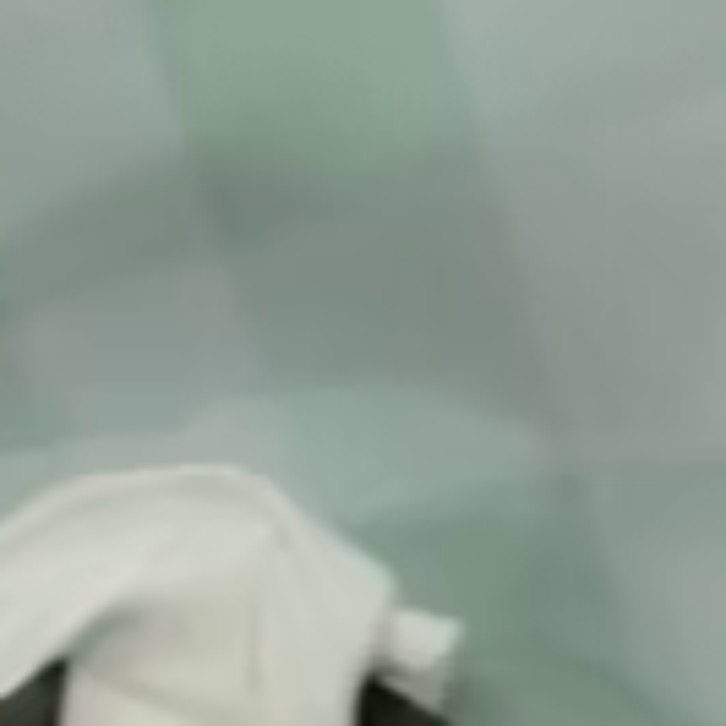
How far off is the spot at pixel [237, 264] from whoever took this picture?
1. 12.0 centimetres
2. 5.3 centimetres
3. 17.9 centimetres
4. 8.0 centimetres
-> 3.
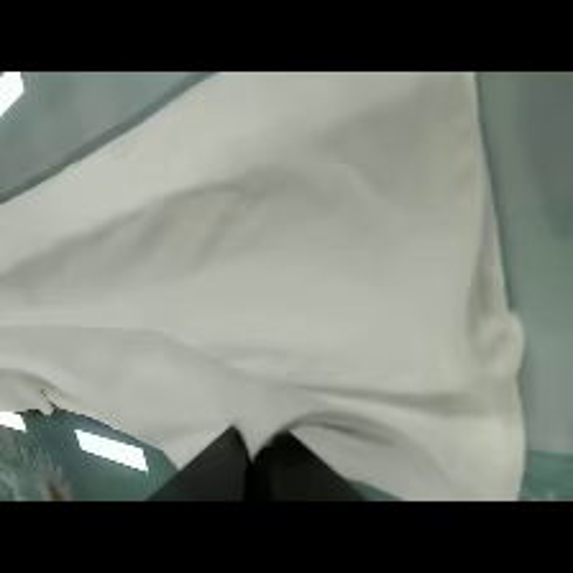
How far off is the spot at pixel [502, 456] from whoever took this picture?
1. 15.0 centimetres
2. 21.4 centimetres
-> 2.
